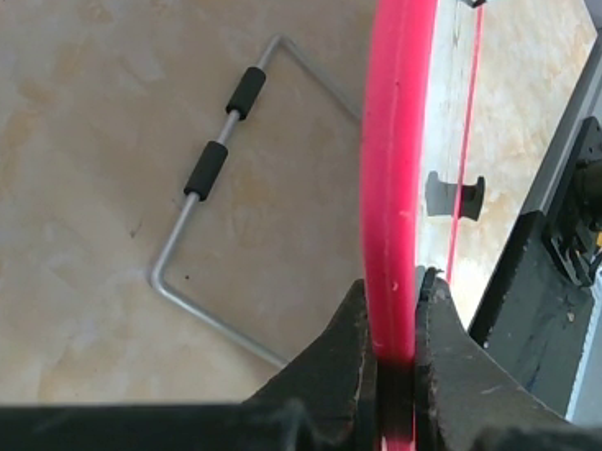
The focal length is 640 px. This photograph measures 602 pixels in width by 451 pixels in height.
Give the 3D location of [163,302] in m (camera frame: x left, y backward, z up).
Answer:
(0.054, -0.267, -0.031)

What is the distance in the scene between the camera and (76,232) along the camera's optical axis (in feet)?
0.81

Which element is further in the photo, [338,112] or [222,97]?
[338,112]

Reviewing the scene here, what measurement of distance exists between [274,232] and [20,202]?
0.12m

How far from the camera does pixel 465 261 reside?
427 millimetres

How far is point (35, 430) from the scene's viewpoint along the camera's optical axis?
38mm

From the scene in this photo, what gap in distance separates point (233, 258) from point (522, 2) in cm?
42.2

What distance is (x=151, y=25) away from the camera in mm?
283

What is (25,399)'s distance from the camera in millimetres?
228

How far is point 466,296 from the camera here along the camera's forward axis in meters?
0.42

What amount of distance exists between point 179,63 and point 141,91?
2.5 centimetres

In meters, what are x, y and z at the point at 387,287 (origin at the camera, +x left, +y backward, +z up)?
(-0.013, -0.095, -0.009)

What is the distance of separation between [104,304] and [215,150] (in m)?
0.08

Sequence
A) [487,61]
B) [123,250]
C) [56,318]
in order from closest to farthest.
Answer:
[56,318], [123,250], [487,61]

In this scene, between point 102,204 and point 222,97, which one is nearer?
point 102,204

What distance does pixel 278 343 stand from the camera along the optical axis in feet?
0.99

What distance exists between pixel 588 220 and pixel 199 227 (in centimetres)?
40.2

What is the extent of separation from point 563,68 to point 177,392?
1.714ft

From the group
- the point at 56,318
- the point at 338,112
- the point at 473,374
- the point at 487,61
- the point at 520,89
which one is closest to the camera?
the point at 473,374

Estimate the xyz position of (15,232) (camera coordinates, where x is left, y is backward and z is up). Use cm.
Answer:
(9.6, -23.3, -0.2)

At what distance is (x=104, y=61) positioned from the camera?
266 millimetres

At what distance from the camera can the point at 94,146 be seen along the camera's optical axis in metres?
0.26

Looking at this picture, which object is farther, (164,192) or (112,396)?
(164,192)
